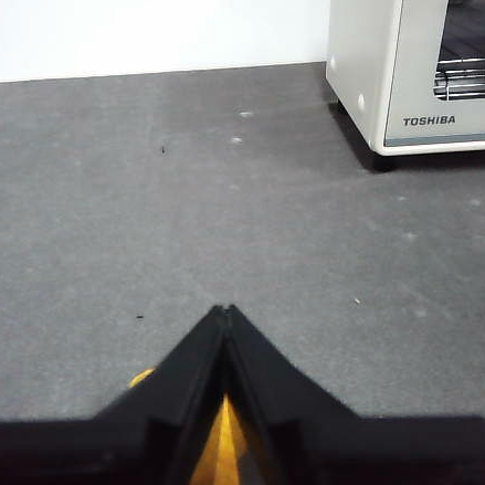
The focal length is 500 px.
Which way is the oven from the gripper, left or right?
Answer:
Right
What distance separates the oven from the camera?
Answer:
Approximately 14.4 in
